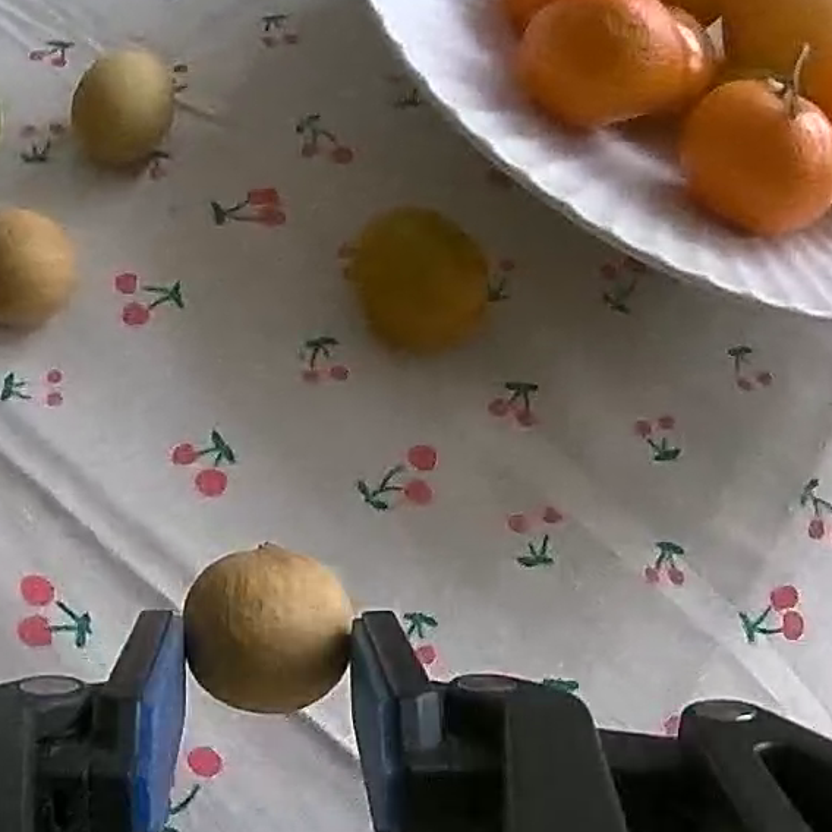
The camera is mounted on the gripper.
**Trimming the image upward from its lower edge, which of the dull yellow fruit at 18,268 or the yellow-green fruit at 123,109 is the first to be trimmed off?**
the dull yellow fruit

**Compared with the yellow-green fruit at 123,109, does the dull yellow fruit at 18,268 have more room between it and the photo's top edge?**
yes

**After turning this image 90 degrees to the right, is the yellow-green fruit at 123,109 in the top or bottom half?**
top

